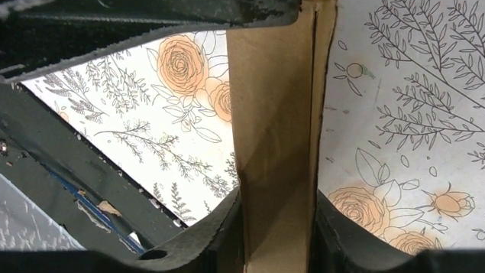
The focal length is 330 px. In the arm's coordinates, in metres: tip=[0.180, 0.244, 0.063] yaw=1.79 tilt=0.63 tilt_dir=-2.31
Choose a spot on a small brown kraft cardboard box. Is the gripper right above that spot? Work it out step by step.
Small brown kraft cardboard box: pixel (278, 55)
Going straight down, the gripper lands at: (276, 192)
Error right in the image ≈ 0.015 m
Error up in the image ≈ 0.062 m
Image right, in the arm's axes = (cos(yaw), sin(yaw)) = (cos(1.79), sin(1.79)) = (-0.217, 0.976)
Image up, in the arm's axes = (-sin(yaw), cos(yaw)) = (-0.976, -0.217)
Move = error right × image right + error up × image up = 0.015 × (-0.217, 0.976) + 0.062 × (-0.976, -0.217) = (-0.064, 0.001) m
Target = tip + move = (0.180, 0.244) + (-0.064, 0.001) = (0.116, 0.245) m
Length of the move = √((-0.064)² + 0.001²) = 0.064 m
Lined up (within 0.02 m)? 0.064 ≥ 0.02, so no
